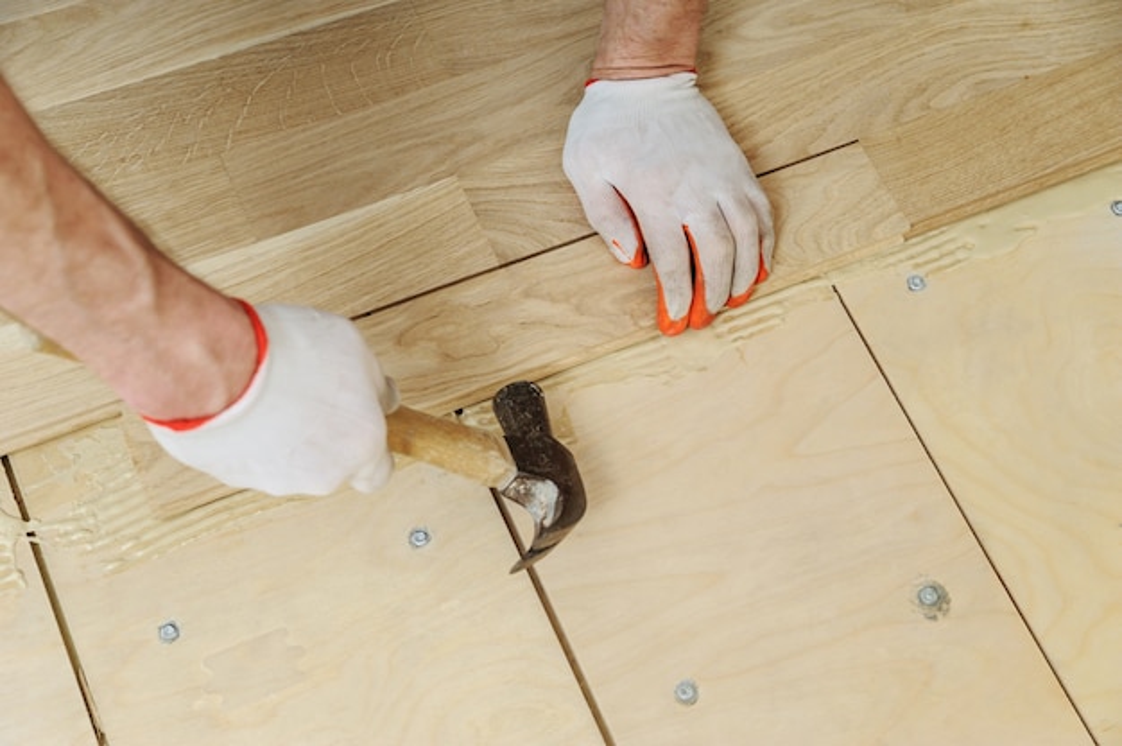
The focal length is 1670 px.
<question>Can the hand, opened 10 cm, get around the hardwood parquet plank at (608, 293)?</question>
<answer>Yep.</answer>
<question>Not the length, the width: how wide is the white work glove at (671, 194)? Give it in centimeters. Digits only.</question>
<answer>11.2</answer>
<question>Ignore everything else; how wide is the hammer at (486, 458)? Give it in centimeters. Digits only.</question>
<answer>11.2</answer>
<question>Quick check: width of the hammer's wooden handle? Give it in centimeters. Digits only.</question>
<answer>2.8</answer>
<question>Of the hammer at (486, 458) and the hardwood parquet plank at (608, 293), which sits deeper in the scene?</question>
<answer>hardwood parquet plank</answer>
<question>how far the white work glove at (671, 194) from the hammer's wooden handle at (450, 447)
Give it in centimeters. Digits only.</question>
<answer>26.9</answer>
